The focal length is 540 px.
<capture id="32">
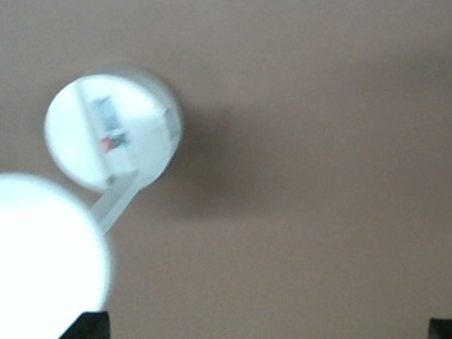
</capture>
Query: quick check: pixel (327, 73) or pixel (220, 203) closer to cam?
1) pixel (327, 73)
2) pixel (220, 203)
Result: 1
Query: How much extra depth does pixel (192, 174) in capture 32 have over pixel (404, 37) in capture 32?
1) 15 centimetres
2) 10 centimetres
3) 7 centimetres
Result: 2
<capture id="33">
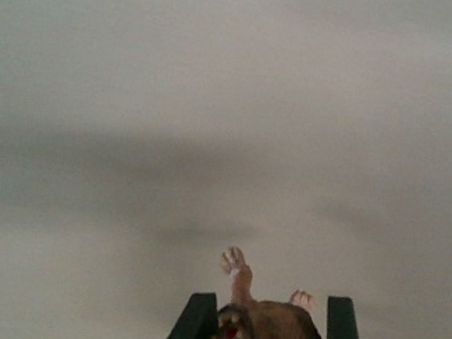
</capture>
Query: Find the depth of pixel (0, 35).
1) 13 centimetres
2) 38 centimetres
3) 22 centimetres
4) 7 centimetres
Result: 3
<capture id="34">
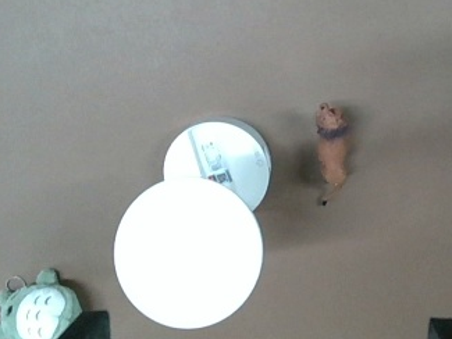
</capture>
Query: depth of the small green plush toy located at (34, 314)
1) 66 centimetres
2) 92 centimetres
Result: 1
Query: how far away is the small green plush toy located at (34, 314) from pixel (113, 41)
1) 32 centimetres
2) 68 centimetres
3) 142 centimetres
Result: 1
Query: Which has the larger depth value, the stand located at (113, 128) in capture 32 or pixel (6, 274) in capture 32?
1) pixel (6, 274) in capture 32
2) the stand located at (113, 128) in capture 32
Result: 2
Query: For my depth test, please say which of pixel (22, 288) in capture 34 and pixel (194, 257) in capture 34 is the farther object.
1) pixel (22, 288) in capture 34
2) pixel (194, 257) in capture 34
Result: 1
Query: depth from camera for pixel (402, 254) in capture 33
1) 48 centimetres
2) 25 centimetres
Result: 2
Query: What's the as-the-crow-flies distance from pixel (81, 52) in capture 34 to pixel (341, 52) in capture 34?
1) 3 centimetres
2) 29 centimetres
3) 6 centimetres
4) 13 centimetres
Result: 2
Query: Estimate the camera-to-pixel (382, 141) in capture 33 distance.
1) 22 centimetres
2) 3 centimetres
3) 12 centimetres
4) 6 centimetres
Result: 1
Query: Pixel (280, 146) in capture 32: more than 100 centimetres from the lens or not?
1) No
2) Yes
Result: 1
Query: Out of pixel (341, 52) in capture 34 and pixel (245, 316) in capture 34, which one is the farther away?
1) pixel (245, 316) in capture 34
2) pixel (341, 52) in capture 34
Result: 1
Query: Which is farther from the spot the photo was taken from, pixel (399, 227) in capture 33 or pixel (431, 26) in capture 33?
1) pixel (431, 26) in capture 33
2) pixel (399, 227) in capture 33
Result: 2
